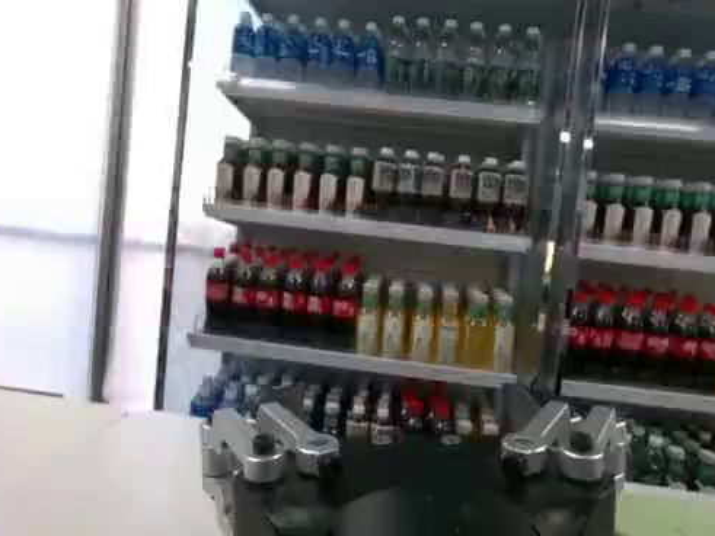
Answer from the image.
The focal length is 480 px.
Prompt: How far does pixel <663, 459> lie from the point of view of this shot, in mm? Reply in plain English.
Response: The distance between the lens and pixel <663, 459> is 1213 mm.

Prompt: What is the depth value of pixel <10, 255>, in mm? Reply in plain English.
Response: Pixel <10, 255> lies at roughly 2086 mm from the camera.

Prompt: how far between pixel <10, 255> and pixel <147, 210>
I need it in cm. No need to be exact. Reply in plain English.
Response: distance from pixel <10, 255> to pixel <147, 210> is roughly 63 cm

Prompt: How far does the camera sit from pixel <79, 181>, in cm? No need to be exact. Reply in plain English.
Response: Measured from the camera, pixel <79, 181> is 204 cm away.

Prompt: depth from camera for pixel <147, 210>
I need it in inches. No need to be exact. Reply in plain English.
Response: The distance between the lens and pixel <147, 210> is 80 in.

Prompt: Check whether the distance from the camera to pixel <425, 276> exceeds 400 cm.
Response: no

